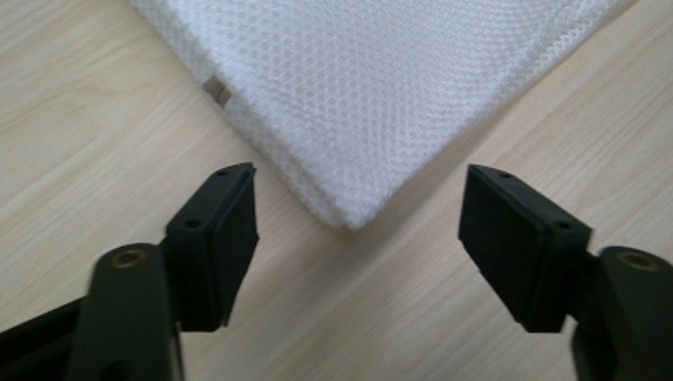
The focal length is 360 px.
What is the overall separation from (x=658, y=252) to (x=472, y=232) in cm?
11.9

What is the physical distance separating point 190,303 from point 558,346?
0.15 metres

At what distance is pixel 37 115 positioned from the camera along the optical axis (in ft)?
0.52

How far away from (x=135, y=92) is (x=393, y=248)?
0.14 meters

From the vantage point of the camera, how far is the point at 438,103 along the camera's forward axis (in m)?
0.16

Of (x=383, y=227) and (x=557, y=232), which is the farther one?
(x=383, y=227)

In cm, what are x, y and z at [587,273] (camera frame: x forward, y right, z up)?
(7.2, 5.0, -1.7)

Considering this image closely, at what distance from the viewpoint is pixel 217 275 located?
0.07 meters

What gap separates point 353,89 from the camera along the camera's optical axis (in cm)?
14.8

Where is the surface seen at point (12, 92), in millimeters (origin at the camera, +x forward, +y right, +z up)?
(160, -145, 44)

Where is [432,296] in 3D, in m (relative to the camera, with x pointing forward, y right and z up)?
(0.151, 0.040, -0.045)

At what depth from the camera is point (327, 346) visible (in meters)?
0.15

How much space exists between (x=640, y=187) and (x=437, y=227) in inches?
3.76

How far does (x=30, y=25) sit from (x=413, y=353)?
225mm

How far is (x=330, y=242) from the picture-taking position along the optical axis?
154 mm

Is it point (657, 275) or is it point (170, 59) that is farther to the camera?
point (170, 59)

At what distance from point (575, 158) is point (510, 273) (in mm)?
111

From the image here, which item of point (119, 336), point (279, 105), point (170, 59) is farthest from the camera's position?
point (170, 59)

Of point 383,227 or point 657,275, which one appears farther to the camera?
point 383,227

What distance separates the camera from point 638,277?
0.06 meters

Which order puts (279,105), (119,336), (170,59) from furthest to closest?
(170,59), (279,105), (119,336)

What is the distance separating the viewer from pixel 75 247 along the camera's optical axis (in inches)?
5.91

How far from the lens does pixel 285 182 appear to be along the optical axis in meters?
0.15
